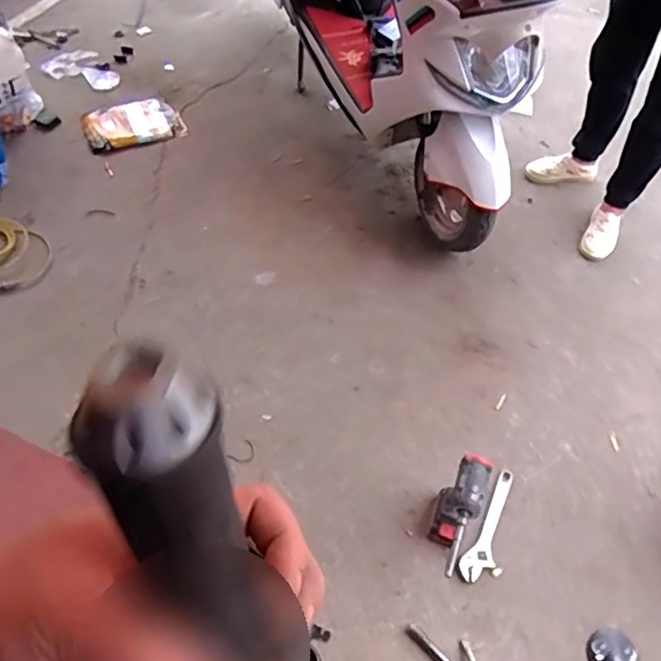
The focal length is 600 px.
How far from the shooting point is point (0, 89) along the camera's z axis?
1.517m

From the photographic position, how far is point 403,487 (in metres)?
1.376

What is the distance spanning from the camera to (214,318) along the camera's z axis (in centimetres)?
157.5

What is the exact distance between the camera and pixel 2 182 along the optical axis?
160.9 centimetres

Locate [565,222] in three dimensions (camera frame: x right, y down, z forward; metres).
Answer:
(0.671, -0.310, 1.708)

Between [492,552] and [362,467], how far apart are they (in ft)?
1.103

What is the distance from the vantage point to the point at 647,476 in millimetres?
1374

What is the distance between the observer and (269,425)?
1446 millimetres

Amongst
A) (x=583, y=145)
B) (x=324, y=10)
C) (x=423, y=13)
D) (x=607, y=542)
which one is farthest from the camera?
(x=583, y=145)

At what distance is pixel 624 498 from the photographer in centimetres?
134.7

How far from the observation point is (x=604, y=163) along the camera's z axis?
5.617ft

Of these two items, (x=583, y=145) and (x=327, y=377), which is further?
(x=583, y=145)

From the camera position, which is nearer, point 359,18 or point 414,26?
point 414,26

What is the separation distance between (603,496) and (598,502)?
1.9 cm

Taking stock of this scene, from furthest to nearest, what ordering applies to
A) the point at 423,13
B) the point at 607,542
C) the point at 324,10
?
the point at 324,10
the point at 607,542
the point at 423,13

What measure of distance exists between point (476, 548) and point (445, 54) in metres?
1.020

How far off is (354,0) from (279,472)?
3.789 ft

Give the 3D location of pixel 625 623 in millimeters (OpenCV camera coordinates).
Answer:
(603, 599, 1221)

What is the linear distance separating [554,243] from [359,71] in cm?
71.3

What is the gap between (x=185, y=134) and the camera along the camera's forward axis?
180.4 centimetres

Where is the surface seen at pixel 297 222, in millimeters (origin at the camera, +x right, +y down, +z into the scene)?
(-94, -306, 1698)

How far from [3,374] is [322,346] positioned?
0.807 m

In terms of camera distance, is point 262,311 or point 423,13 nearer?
point 423,13
